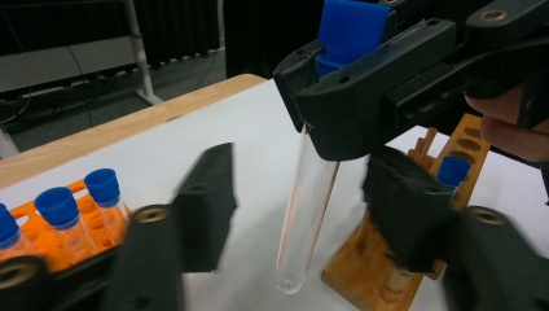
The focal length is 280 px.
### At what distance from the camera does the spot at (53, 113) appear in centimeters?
160.6 centimeters

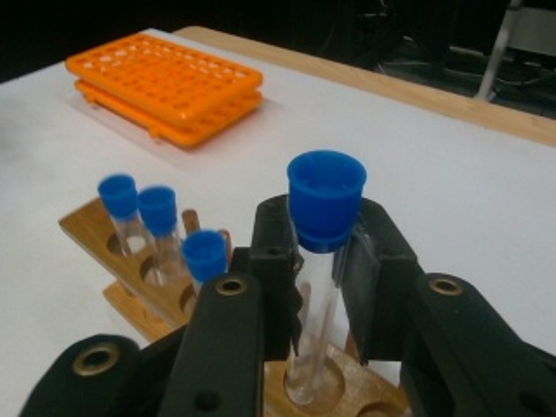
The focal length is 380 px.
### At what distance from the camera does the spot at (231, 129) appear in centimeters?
43.3 centimeters

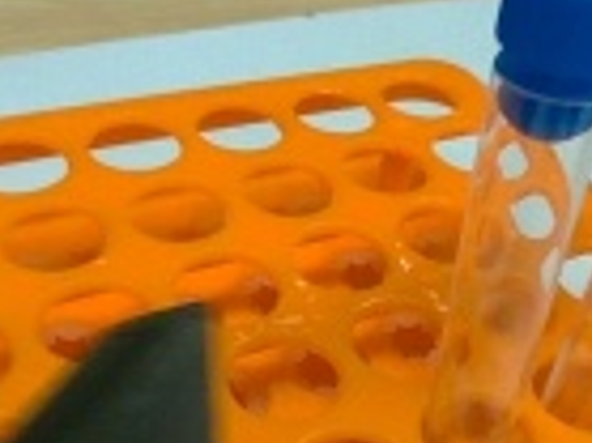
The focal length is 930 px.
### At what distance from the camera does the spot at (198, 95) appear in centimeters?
20.7 centimeters

